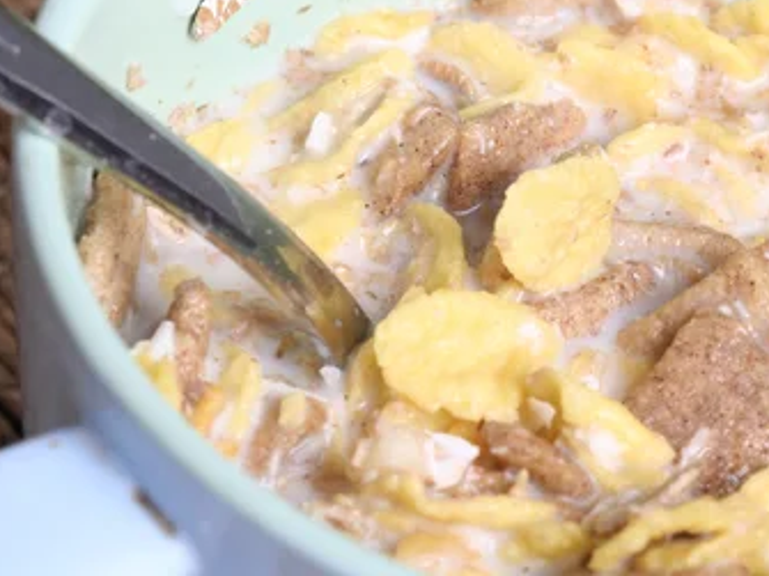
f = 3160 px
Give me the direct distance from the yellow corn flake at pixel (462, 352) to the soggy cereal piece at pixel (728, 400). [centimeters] 2.9
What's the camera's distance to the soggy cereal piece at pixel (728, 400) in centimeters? 33.8
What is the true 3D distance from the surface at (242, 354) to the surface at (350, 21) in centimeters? 6.1
